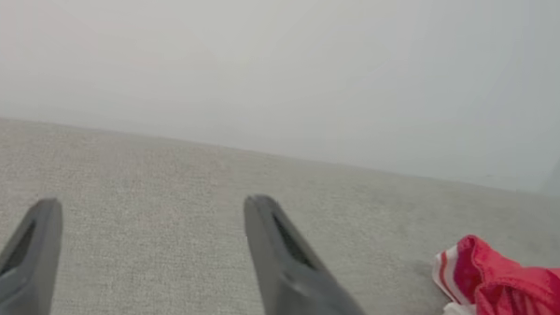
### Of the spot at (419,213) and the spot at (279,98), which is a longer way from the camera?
The spot at (279,98).

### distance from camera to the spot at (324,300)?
Approximately 7.8 centimetres.

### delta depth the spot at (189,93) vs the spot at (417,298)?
Approximately 30.1 centimetres.

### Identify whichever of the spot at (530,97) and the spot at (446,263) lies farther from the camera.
The spot at (530,97).

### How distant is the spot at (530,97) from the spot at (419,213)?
Approximately 43.3 centimetres.

